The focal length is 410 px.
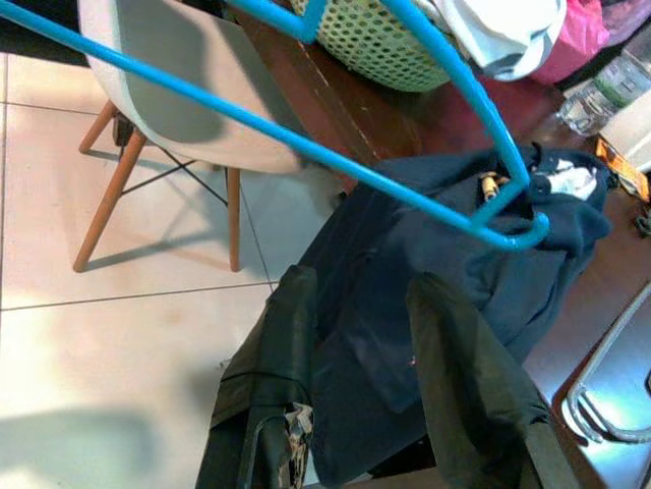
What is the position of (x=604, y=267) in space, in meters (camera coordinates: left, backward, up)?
(-0.336, -0.494, -0.036)

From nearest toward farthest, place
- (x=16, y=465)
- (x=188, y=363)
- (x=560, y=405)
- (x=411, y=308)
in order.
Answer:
1. (x=411, y=308)
2. (x=560, y=405)
3. (x=16, y=465)
4. (x=188, y=363)

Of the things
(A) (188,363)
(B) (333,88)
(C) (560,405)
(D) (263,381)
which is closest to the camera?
(D) (263,381)

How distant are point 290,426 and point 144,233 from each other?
105.7cm

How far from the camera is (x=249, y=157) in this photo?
28.51 inches

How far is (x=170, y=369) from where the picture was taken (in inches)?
34.24

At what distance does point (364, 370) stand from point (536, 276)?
0.169 m

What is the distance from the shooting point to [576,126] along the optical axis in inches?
29.64

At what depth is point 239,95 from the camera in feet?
2.689

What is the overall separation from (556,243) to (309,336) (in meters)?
0.390

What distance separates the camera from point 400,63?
1.384ft

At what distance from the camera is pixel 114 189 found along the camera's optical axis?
0.784 meters

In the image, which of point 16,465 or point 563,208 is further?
point 16,465

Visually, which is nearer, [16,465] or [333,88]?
[333,88]

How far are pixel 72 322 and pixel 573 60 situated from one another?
3.514ft

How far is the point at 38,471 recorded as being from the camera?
2.254 feet

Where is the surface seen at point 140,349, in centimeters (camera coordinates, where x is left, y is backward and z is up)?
(38.8, -86.4, -23.6)

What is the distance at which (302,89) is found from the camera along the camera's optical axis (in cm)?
46.2

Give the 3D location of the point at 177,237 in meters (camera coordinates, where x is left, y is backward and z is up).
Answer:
(0.380, -1.057, 0.000)

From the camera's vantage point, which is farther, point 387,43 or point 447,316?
point 387,43

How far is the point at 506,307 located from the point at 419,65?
10.21 inches

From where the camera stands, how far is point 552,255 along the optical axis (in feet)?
1.266

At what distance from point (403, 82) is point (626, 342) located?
1.167 feet
